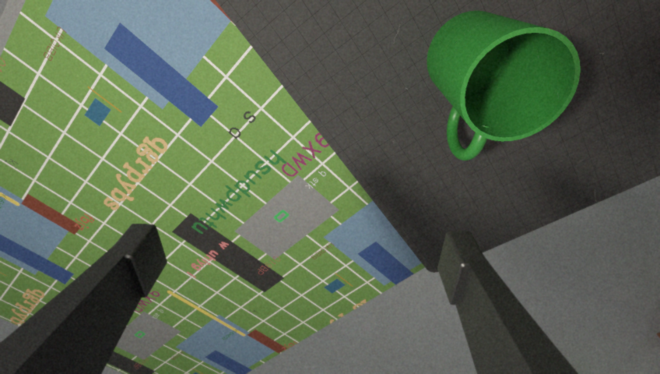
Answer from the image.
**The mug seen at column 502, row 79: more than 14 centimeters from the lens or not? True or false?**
true

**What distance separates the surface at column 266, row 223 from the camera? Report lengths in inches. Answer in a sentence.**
From the viewpoint of this photo, the surface at column 266, row 223 is 17.0 inches away.

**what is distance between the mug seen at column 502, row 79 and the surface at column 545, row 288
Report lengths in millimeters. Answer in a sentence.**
The straight-line distance between the mug seen at column 502, row 79 and the surface at column 545, row 288 is 1392 millimeters.

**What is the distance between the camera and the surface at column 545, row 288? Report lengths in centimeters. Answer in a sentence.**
From where the picture was taken, the surface at column 545, row 288 is about 138.5 centimeters away.

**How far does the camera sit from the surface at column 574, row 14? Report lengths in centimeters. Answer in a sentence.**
From the viewpoint of this photo, the surface at column 574, row 14 is 29.6 centimeters away.

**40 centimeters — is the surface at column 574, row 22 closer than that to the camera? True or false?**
true

